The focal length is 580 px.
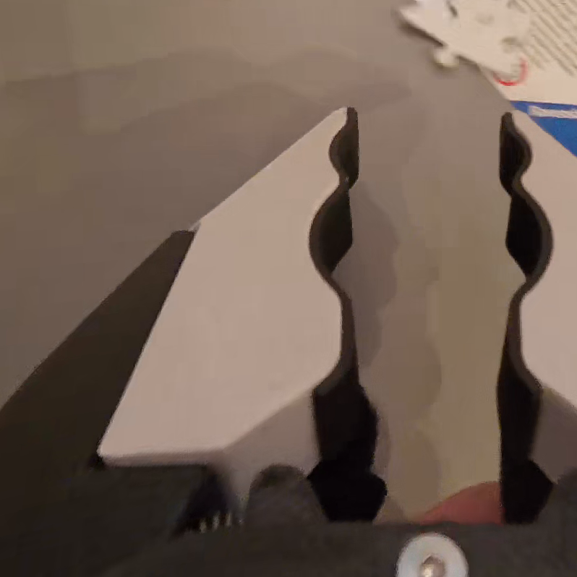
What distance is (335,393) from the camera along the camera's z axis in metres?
0.076

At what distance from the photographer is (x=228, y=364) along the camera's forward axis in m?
0.079

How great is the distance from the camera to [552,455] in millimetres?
72

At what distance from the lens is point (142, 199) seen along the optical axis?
180 mm

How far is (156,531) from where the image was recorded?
66 mm

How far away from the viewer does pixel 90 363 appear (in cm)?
8.3

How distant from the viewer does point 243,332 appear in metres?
0.082

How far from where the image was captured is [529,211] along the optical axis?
0.093 metres
